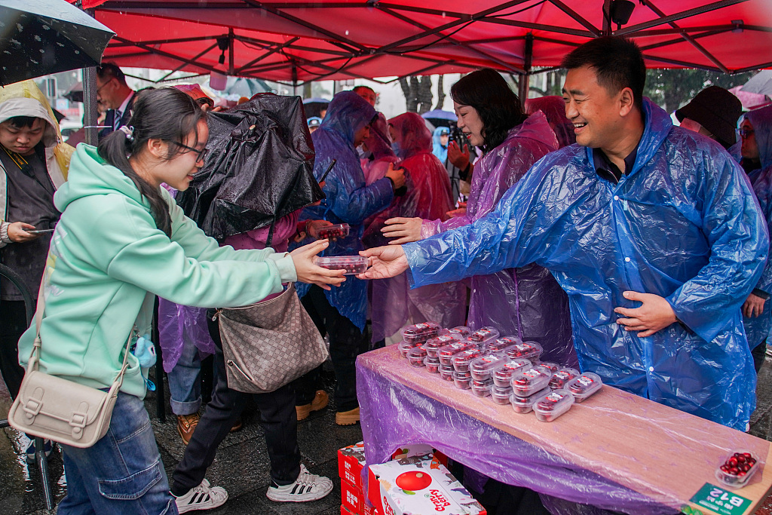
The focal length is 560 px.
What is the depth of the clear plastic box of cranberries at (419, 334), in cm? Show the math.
Edges: (402, 337), (442, 328)
Physical span ≈ 16.2 cm
Apparent span = √((442 − 402)² + (337 − 328)²) = 41 px
Depth = focal length × physical span ÷ apparent span = 560 × 16.2 ÷ 41 = 221.3 cm
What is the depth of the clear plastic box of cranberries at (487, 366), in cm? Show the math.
Edges: (470, 372), (510, 359)
Physical span ≈ 13.8 cm
Apparent span = √((510 − 470)² + (372 − 359)²) = 42 px
Depth = focal length × physical span ÷ apparent span = 560 × 13.8 ÷ 42 = 184.0 cm
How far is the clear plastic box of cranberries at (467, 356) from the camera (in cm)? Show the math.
Edges: (451, 361), (484, 353)
Physical span ≈ 11.5 cm
Apparent span = √((484 − 451)² + (361 − 353)²) = 34 px
Depth = focal length × physical span ÷ apparent span = 560 × 11.5 ÷ 34 = 189.4 cm
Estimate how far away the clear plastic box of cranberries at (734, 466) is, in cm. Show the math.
Edges: (751, 452), (724, 484)
Physical span ≈ 10.4 cm
Apparent span = √((751 − 724)² + (484 − 452)²) = 42 px
Depth = focal length × physical span ÷ apparent span = 560 × 10.4 ÷ 42 = 138.7 cm
